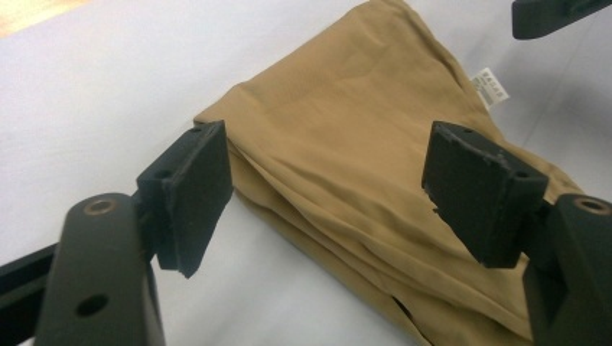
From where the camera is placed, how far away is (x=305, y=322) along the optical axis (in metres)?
0.15

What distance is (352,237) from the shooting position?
0.16 metres

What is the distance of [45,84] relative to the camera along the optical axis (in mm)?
188

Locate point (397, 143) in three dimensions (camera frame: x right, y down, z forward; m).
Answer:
(0.056, -0.018, 0.192)

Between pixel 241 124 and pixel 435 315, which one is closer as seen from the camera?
pixel 435 315

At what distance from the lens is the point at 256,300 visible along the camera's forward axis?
0.15m

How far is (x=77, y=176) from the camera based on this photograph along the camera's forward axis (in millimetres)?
165

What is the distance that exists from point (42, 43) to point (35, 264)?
204mm

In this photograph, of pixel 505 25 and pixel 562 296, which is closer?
pixel 562 296

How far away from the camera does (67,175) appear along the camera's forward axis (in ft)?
0.54

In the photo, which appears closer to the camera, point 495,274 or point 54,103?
point 495,274

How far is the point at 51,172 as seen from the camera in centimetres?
16.4

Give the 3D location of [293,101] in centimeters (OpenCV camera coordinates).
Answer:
(-0.8, -4.4, 19.3)

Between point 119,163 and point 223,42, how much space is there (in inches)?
4.45

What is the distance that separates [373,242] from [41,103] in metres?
0.20

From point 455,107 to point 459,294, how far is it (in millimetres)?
126

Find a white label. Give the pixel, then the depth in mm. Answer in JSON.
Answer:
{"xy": [490, 87], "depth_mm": 214}

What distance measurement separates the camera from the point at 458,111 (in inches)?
8.31
